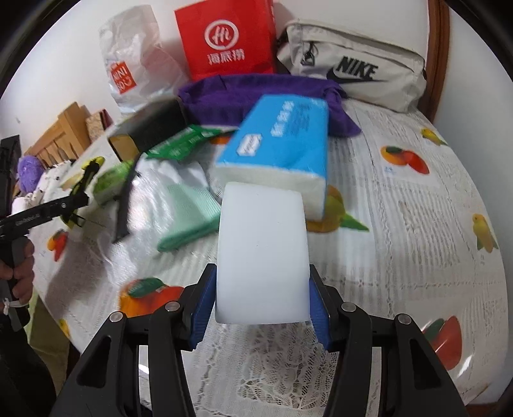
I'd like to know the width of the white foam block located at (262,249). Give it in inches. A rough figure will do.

Approx. 2 in.

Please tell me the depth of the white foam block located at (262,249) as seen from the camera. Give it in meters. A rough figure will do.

Approx. 0.11 m.

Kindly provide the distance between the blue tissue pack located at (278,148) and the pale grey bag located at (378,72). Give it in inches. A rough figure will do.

Approx. 15 in.

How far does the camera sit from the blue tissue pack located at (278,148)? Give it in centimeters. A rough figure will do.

Approx. 15 cm.

